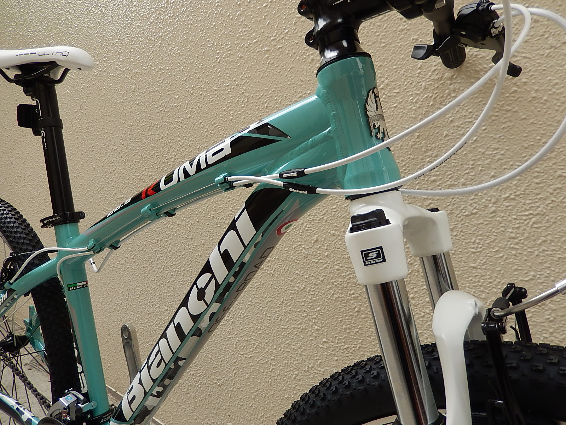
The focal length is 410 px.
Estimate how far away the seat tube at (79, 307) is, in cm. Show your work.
Endpoints: (68, 224), (96, 416)
Actual span ≈ 31.6 cm
Span in the image = √((96 − 68)² + (416 − 224)²) = 194 px
Distance = focal length × actual span ÷ span in the image = 410 × 31.6 ÷ 194 = 66.8 cm
